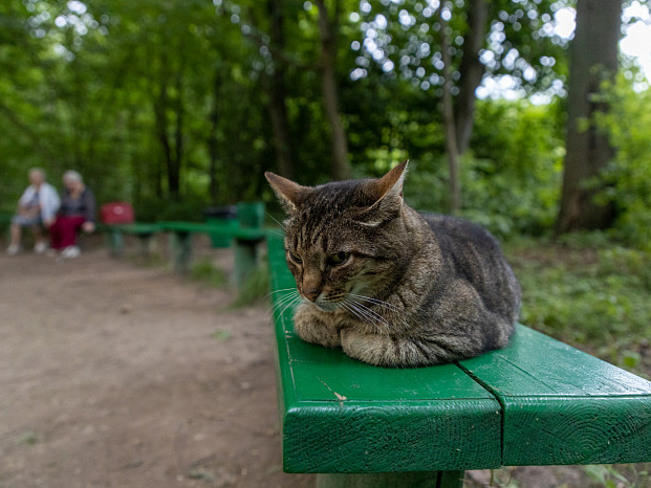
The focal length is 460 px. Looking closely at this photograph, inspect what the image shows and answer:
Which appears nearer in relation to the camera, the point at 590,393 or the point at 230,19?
the point at 590,393

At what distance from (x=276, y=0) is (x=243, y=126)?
344 centimetres

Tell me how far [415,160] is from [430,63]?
248 centimetres

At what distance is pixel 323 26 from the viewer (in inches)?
306

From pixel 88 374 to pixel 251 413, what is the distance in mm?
1530

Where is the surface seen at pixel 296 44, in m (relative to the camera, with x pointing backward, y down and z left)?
(-12.43, -5.41, 0.80)

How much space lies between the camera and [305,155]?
12.7 m

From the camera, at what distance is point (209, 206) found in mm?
13271

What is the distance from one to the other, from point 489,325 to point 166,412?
2.24 metres

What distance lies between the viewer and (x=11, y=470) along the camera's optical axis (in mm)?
2389

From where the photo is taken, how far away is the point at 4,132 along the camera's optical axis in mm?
13777

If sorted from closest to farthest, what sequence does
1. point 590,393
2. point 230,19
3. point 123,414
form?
1. point 590,393
2. point 123,414
3. point 230,19

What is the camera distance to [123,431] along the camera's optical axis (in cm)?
276

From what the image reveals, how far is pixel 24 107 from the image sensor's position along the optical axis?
13918 mm

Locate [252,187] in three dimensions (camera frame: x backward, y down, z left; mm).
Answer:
(-13430, -1644, 2155)

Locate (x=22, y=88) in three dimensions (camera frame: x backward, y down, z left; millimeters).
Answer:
(-12045, -4126, 8033)

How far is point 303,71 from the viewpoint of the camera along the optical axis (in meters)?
12.3

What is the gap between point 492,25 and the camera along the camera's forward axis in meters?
11.4

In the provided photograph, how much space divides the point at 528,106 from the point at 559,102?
2087mm

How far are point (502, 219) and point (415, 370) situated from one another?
23.2 feet

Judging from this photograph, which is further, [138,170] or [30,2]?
[138,170]

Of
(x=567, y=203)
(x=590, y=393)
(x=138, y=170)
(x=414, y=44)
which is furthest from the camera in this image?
(x=138, y=170)

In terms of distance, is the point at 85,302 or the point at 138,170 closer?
the point at 85,302
